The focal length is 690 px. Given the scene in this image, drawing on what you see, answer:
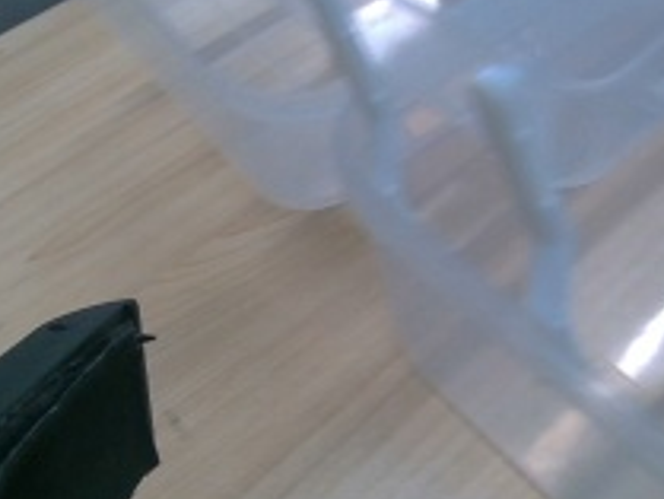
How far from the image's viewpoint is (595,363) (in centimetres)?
24.8

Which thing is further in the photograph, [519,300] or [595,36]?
[595,36]

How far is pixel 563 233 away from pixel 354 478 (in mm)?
134

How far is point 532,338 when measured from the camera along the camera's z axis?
25.8cm

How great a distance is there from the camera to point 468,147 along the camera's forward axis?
0.326 meters

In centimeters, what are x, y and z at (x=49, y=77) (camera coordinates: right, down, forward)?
(-16.0, -9.7, 41.2)

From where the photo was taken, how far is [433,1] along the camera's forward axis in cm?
39.8

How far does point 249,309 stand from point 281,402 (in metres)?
0.046

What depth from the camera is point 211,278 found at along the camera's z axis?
11.93 inches

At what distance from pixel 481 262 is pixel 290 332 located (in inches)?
3.30

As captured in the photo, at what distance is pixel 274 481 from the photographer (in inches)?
9.53

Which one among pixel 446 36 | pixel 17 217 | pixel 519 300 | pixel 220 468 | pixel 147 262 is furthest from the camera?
pixel 446 36

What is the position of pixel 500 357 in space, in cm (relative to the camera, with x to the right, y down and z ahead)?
(6.4, 4.1, 25.6)

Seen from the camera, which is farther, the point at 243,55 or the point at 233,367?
the point at 243,55

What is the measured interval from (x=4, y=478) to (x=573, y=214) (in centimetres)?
26.6

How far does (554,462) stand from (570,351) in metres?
0.044

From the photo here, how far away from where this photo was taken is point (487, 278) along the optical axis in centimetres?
27.8

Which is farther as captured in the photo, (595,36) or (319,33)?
(319,33)

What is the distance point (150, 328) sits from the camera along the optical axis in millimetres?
292

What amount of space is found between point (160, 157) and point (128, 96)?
55 millimetres

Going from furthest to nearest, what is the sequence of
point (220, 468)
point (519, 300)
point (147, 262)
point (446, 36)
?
point (446, 36) > point (147, 262) > point (519, 300) > point (220, 468)

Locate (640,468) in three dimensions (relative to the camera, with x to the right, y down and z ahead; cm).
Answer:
(10.5, 7.4, 22.2)

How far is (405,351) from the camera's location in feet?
0.868
